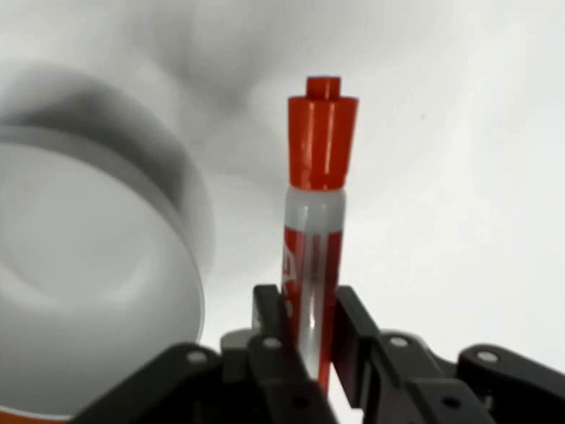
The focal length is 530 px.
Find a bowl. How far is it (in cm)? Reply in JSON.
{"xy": [28, 283], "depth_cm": 32.8}
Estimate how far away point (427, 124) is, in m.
0.270
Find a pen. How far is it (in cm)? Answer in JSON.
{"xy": [317, 218], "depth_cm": 14.1}
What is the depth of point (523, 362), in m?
0.119
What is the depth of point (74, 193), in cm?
29.4
